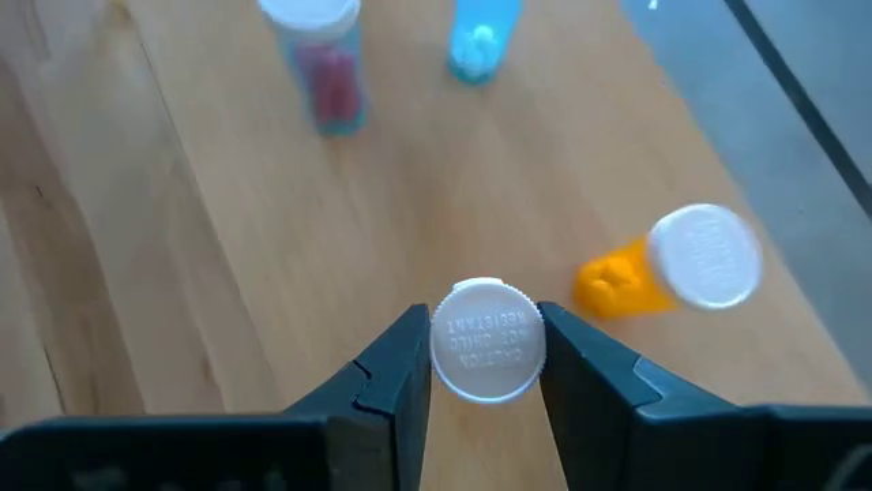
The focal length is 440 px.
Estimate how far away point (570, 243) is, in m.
0.166
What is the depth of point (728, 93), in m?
1.347
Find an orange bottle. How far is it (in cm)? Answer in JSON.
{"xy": [691, 265], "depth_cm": 10.6}
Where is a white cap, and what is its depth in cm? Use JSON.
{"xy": [485, 322], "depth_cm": 9.4}
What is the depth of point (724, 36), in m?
1.394
